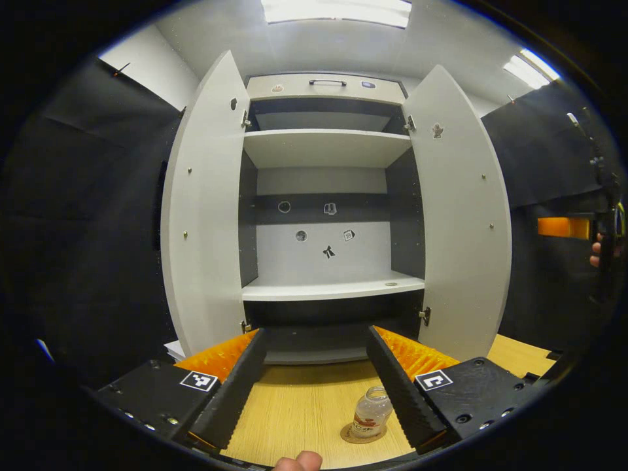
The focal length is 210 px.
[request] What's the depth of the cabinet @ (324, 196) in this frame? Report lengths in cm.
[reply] Maybe 72.4 centimetres.
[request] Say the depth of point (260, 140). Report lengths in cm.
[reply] Roughly 49.9 centimetres.
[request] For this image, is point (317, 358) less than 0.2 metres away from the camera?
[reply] No
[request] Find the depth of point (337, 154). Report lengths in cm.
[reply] Roughly 61.2 centimetres.
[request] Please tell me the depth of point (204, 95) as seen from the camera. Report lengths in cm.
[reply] Approximately 20.9 centimetres.
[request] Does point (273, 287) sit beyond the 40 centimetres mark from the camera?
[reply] Yes
